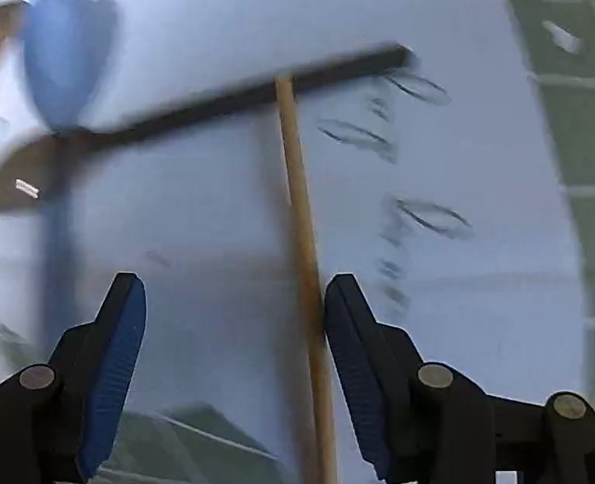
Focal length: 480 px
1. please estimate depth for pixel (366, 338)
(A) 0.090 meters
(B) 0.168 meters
(A) 0.090 meters
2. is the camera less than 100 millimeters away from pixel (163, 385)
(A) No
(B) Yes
(A) No
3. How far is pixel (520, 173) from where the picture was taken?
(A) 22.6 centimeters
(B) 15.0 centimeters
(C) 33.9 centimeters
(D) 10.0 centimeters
(B) 15.0 centimeters
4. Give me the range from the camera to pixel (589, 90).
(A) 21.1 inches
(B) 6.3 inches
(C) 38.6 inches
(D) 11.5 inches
(B) 6.3 inches
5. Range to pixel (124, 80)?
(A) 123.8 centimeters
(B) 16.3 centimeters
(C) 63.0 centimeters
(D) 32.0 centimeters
(B) 16.3 centimeters
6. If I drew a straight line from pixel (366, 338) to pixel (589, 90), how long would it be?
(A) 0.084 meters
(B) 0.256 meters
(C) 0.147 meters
(C) 0.147 meters
